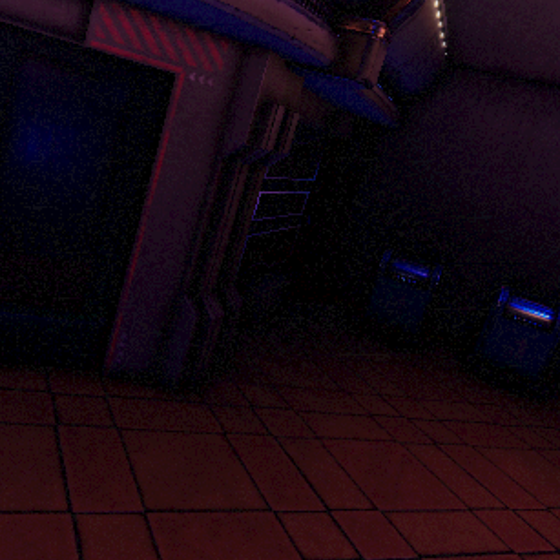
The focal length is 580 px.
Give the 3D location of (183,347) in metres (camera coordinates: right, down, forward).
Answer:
(-0.86, 0.57, 5.01)

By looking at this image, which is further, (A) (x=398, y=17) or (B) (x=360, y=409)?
(B) (x=360, y=409)

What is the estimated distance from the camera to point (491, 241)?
9.41 meters

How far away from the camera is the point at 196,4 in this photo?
3371mm

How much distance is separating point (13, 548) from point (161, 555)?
786mm

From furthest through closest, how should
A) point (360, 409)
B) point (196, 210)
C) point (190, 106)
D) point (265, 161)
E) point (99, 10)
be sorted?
point (360, 409) > point (265, 161) > point (196, 210) > point (190, 106) > point (99, 10)

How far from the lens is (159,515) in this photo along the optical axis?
3.54 m

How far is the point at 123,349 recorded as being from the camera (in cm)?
491

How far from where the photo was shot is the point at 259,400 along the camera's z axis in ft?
18.0

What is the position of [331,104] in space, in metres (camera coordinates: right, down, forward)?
(0.65, -2.43, 8.04)

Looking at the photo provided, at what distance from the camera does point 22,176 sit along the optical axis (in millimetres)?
4176

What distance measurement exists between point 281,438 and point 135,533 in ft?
5.93

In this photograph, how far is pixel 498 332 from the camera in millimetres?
8517

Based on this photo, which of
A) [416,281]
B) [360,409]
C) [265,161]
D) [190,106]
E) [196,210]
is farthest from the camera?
[416,281]

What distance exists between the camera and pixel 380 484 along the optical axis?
188 inches

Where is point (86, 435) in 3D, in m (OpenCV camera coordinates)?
(-1.38, 1.08, 4.03)

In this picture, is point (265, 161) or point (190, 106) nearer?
point (190, 106)

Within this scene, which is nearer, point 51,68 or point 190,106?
point 51,68

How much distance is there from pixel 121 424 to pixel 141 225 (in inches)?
60.9

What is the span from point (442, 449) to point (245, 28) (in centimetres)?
415

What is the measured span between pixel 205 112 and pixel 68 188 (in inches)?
48.7

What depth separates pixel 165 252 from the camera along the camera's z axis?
4.77 meters

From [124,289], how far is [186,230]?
0.71 metres
